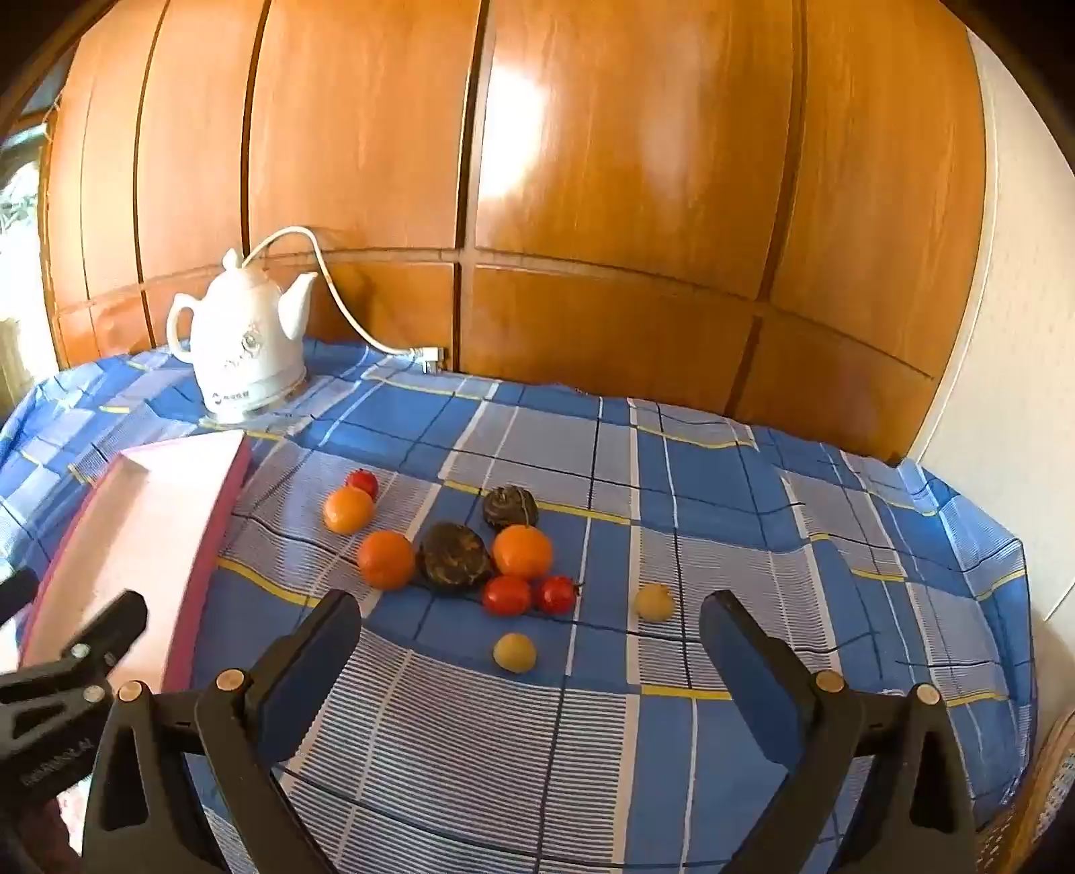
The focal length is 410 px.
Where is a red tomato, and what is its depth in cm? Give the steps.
Pixel: (505, 596)
Opposite edges: (482, 596), (531, 596)
Span in pixels = 531 − 482 = 49 px
Physical span ≈ 3.1 cm
Depth = focal length × physical span ÷ span in pixels = 410 × 3.1 ÷ 49 = 25.9 cm
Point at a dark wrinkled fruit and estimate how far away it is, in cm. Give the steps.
Pixel: (453, 557)
Opposite edges: (420, 570), (483, 544)
Span in pixels = √((483 − 420)² + (570 − 544)²) = 68 px
Physical span ≈ 4.6 cm
Depth = focal length × physical span ÷ span in pixels = 410 × 4.6 ÷ 68 = 27.7 cm
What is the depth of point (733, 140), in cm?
32.1
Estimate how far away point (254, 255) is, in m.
0.47
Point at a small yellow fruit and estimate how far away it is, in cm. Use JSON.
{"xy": [517, 653], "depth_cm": 22.2}
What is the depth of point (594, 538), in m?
0.33
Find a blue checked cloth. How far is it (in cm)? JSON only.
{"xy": [617, 757], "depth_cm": 18.3}
